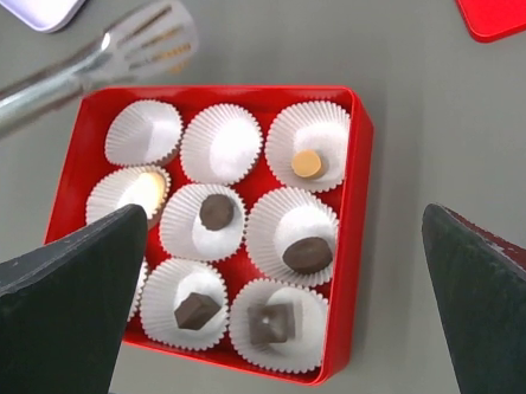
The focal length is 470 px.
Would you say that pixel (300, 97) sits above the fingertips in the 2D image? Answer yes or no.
yes

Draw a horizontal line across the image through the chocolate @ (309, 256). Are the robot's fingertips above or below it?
above

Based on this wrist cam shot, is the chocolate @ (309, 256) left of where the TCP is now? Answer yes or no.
no

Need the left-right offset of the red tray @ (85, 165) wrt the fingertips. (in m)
left 0.182 m

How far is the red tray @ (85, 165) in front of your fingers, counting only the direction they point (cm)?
17.5 cm

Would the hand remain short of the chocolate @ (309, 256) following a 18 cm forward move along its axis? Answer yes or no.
no

